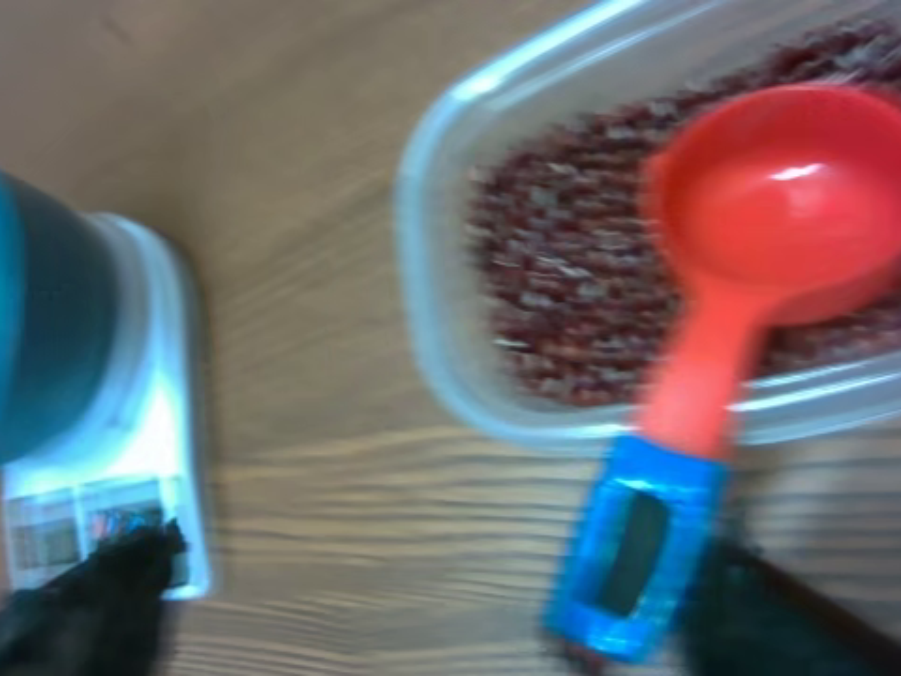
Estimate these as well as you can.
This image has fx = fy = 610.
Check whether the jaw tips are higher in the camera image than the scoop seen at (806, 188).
no
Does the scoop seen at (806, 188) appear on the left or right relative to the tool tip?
right
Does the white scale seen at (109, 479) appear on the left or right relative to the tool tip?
left
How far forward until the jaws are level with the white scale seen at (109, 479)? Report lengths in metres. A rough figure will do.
0.19 metres
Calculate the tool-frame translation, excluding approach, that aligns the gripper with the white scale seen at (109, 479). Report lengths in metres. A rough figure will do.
0.18 metres left, 0.14 metres down
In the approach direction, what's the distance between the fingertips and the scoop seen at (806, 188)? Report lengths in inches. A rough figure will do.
4 inches
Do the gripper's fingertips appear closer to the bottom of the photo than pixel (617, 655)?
no
